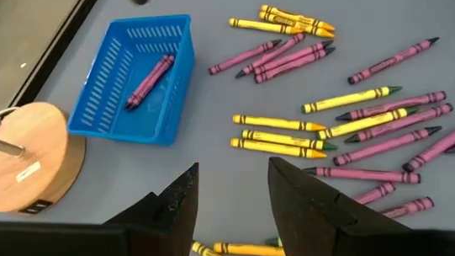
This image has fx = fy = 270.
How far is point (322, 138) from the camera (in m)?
0.258
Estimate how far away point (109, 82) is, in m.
0.339
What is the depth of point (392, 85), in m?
0.263
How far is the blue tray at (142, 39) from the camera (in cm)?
31.6
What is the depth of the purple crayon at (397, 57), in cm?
25.6
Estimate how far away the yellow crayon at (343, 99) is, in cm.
24.9
